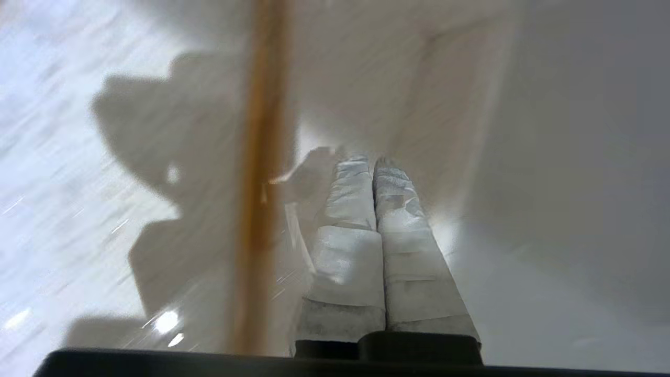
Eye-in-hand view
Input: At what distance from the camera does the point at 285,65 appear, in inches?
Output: 6.3in
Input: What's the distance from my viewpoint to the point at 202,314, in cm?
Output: 13.6cm
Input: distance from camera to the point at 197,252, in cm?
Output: 13.4cm
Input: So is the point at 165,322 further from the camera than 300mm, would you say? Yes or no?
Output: No
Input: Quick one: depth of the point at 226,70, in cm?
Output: 14.2cm
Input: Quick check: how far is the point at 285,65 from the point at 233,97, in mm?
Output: 32mm
